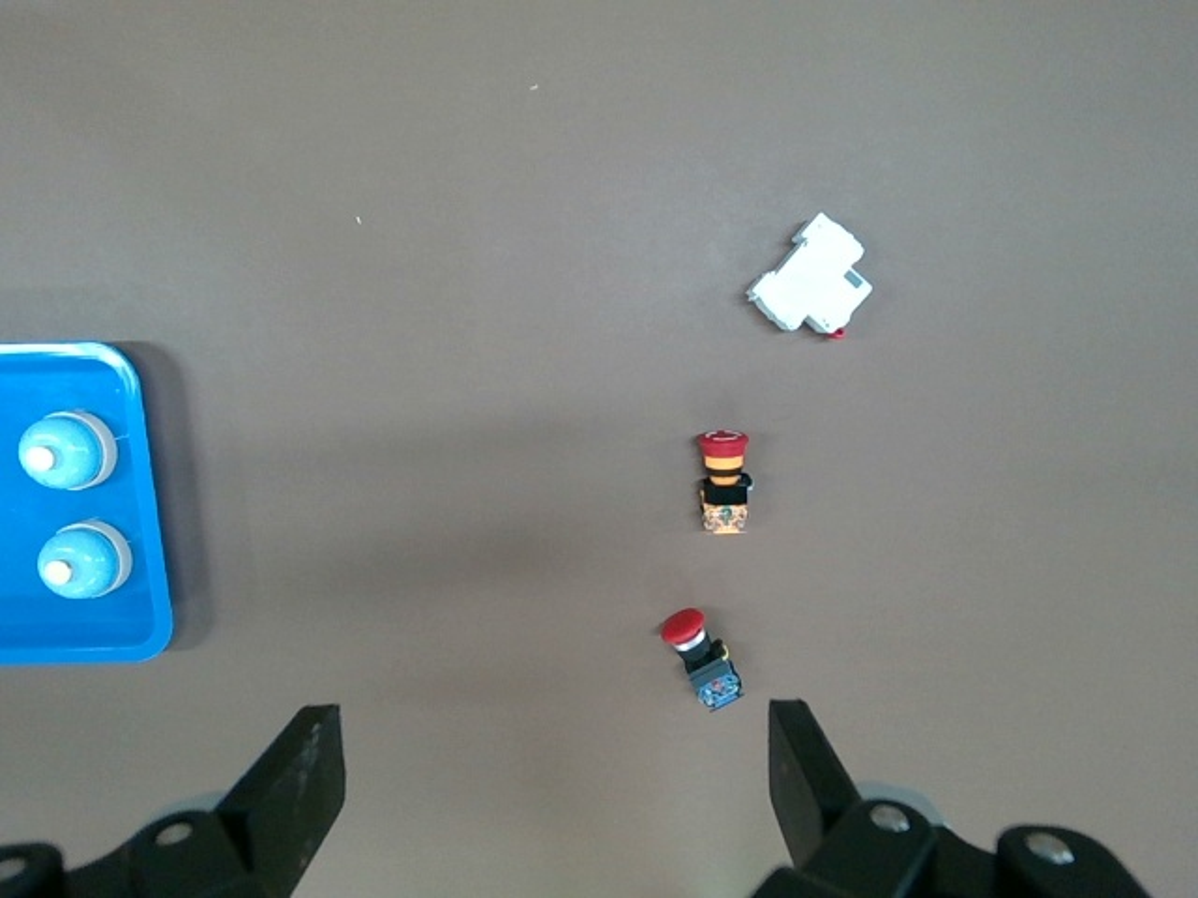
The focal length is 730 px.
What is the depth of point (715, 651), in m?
0.594
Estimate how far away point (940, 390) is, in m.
0.569
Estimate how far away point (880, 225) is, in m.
0.549
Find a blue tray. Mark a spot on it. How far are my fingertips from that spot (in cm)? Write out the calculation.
Where the fingertips would meet: pixel (555, 715), depth: about 16.4 cm
Blue tray: pixel (122, 625), depth: about 61.8 cm
Forward = object depth - fingertip depth = 61.8 - 16.4 = 45.4 cm
Right of the fingertips: about -40.3 cm
Down from the fingertips: about 9.0 cm
Straight-line distance = sqrt(forward^2 + right^2 + down^2) = sqrt(45.4^2 + (-40.3)^2 + 9.0^2) = 61.4 cm
